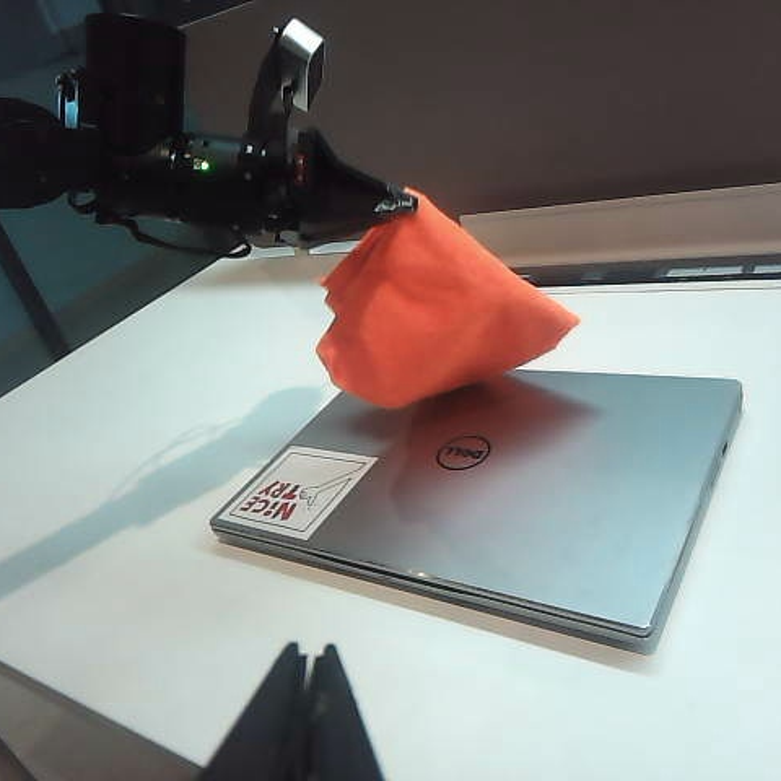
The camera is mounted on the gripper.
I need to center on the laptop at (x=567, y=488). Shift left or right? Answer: right
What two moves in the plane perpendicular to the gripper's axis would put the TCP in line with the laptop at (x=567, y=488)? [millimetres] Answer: right: 119; down: 215
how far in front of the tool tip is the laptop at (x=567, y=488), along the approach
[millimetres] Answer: 303
